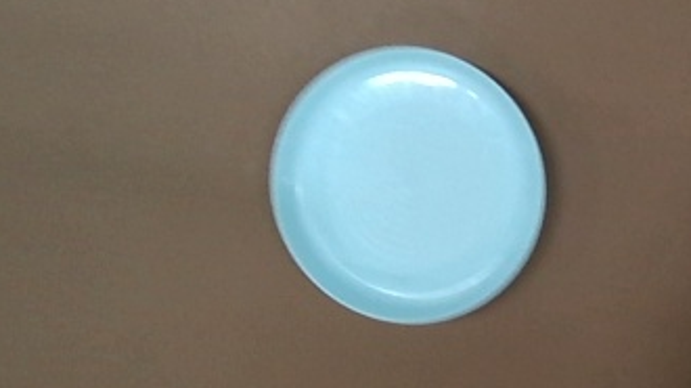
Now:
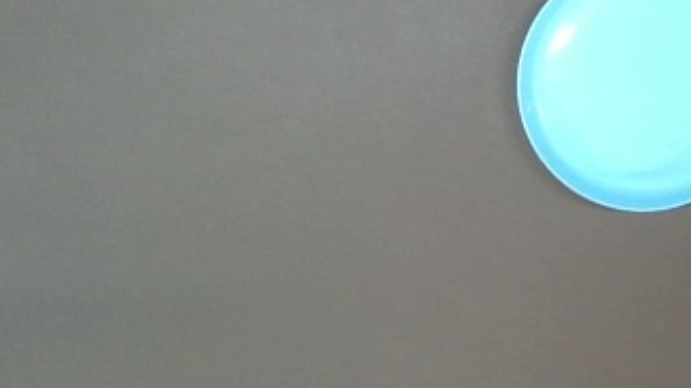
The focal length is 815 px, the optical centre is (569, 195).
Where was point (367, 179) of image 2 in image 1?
[97, 196]
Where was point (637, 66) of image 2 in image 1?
[410, 162]
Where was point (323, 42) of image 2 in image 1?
[88, 38]
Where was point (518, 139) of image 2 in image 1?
[269, 201]
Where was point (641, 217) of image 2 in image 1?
[373, 323]
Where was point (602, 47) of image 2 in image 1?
[378, 131]
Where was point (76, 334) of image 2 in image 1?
out of view
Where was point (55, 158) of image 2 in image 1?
out of view
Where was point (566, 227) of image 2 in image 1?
[296, 307]
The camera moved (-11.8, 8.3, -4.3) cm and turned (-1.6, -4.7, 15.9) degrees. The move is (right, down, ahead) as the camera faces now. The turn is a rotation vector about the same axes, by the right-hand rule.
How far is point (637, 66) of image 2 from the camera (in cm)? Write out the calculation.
In image 1: (410, 162)
Lens distortion: small
Without the rotation = (410, 162) rotated by (1.6, 4.7, -15.9) degrees = (472, 175)
Disparity in x = 472 - 637 = -165 px
Pixels from centre = 472 - 569 = -97 px
Depth = (focal length × move right - pixels from centre × move ahead) / disparity = (815 × (-11.8) - (-97) × (-4.3)) / (-165) = (-9617 - 417.1) / (-165) = -10034.1 / (-165) = 60.8 cm
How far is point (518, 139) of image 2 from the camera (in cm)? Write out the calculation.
In image 1: (269, 201)
Lens distortion: small
Without the rotation = (269, 201) rotated by (1.6, 4.7, -15.9) degrees = (352, 249)
Disparity in x = 352 - 518 = -166 px
Pixels from centre = 352 - 569 = -217 px
Depth = (focal length × move right - pixels from centre × move ahead) / disparity = (815 × (-11.8) - (-217) × (-4.3)) / (-166) = (-9617 - 933.1) / (-166) = -10550.1 / (-166) = 63.6 cm
